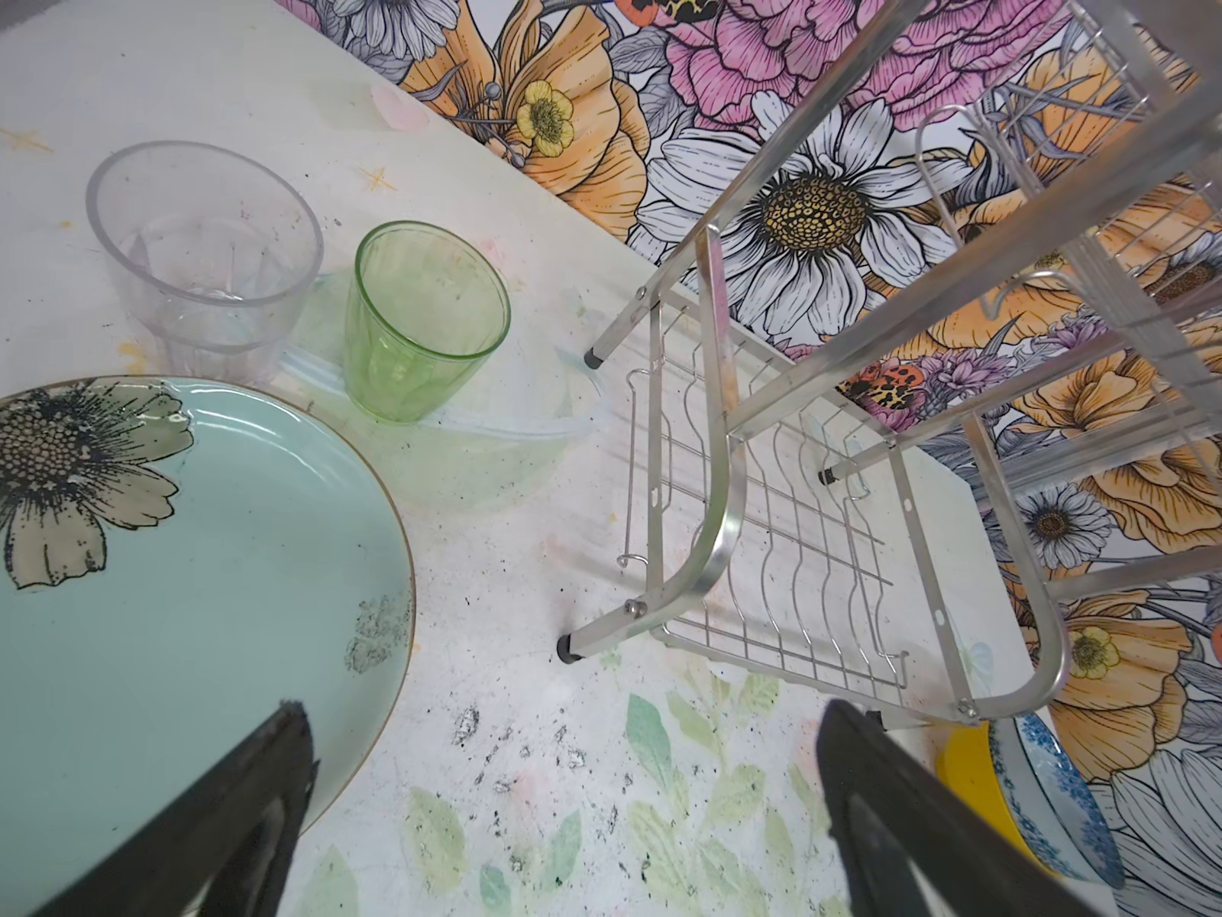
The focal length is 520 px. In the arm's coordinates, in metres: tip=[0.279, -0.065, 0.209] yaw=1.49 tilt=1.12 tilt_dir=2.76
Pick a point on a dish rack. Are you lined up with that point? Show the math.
Dish rack: at (722, 444)
Where the gripper would land if lowered straight down: (355, 774)
Offset right in the picture ≈ 0.116 m
Offset up in the picture ≈ 0.123 m
Picture right, in the arm's axes = (cos(yaw), sin(yaw)) = (cos(1.49), sin(1.49)) = (0.081, 0.997)
Picture up, in the arm's axes = (-sin(yaw), cos(yaw)) = (-0.997, 0.081)
Move = offset right × picture right + offset up × picture up = 0.116 × (0.081, 0.997) + 0.123 × (-0.997, 0.081) = (-0.113, 0.126) m
Target = tip + move = (0.279, -0.065) + (-0.113, 0.126) = (0.166, 0.061) m
Length of the move = √((-0.113)² + 0.126²) = 0.169 m
Lined up (within 0.02 m)? 0.169 ≥ 0.02, so no
